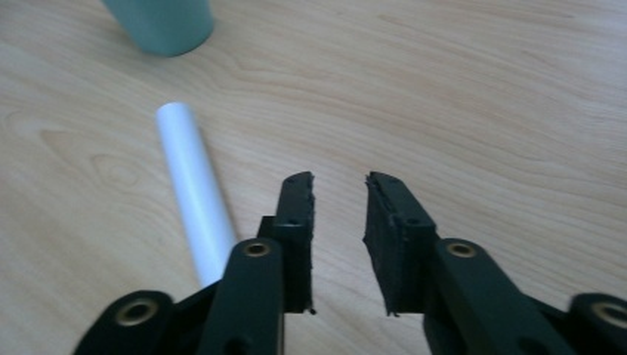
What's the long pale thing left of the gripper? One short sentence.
It's a smooth white cylinder, like a rod or tube.
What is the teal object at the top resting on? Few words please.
a light wood-grain surface
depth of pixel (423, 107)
About 22.4 centimeters.
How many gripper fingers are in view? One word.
Two
